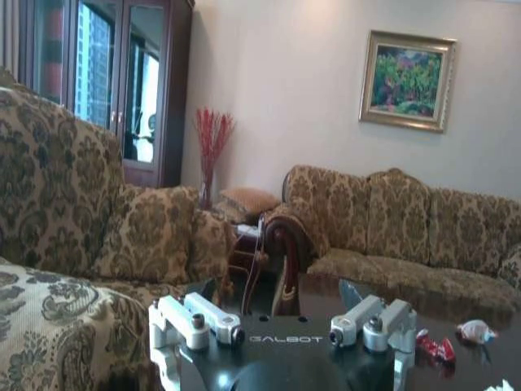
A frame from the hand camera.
The true width of the framed painting is 2.6 feet.
